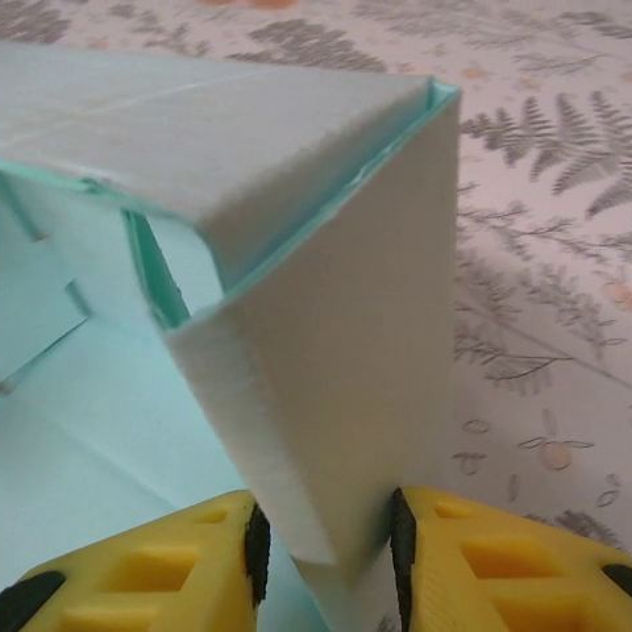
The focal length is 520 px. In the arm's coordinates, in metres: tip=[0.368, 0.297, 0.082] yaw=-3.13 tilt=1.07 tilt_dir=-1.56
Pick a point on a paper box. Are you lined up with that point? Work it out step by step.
Paper box: at (238, 224)
Going straight down, the gripper lands at: (330, 511)
Offset right in the image ≈ -0.009 m
Offset up in the image ≈ 0.011 m
Image right, in the arm's axes = (cos(yaw), sin(yaw)) = (cos(-3.13), sin(-3.13)) = (-1.000, -0.012)
Image up, in the arm's axes = (-sin(yaw), cos(yaw)) = (0.012, -1.000)
Move = offset right × image right + offset up × image up = -0.009 × (-1.000, -0.012) + 0.011 × (0.012, -1.000) = (0.009, -0.011) m
New position = tip + move = (0.368, 0.297) + (0.009, -0.011) = (0.377, 0.286) m
Distance to move = √(0.009² + (-0.011)²) = 0.014 m
Lined up (within 0.02 m)? 0.014 < 0.02, so yes
